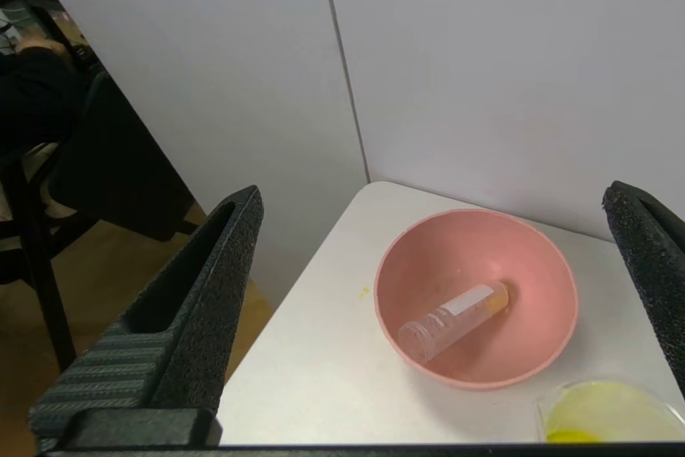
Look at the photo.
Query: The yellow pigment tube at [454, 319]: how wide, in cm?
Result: 3.1 cm.
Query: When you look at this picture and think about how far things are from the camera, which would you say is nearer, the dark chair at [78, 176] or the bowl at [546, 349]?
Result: The bowl.
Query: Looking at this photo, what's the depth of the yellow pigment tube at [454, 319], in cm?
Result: 33.2 cm.
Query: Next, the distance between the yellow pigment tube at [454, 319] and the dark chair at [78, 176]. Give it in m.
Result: 0.811 m.
